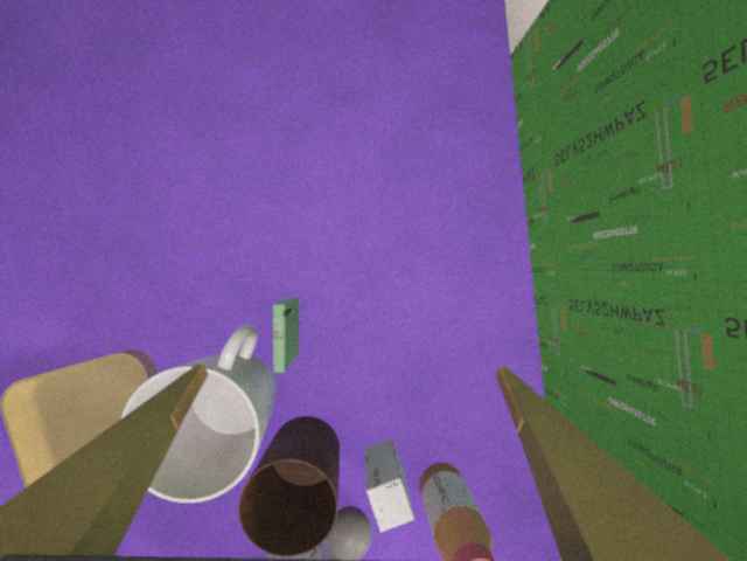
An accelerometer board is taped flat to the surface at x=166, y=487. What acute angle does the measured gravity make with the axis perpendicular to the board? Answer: 86°
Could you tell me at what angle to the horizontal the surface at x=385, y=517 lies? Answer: 0°
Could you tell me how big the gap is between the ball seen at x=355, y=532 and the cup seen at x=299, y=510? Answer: 2.5 centimetres
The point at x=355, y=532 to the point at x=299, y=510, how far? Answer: 5.1 centimetres
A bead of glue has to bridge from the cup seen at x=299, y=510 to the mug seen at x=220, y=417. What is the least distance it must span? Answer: 0.5 centimetres
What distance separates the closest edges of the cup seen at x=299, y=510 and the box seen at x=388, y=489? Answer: 2.1 centimetres
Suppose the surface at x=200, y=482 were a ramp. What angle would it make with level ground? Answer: 85°
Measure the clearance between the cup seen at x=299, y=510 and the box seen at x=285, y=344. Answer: 5.7 centimetres
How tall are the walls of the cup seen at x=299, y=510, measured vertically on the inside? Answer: 7.4 centimetres
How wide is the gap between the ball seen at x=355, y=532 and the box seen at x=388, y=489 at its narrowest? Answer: 2.1 centimetres
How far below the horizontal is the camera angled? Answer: 87°
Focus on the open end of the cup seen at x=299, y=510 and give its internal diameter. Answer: 6.7 centimetres
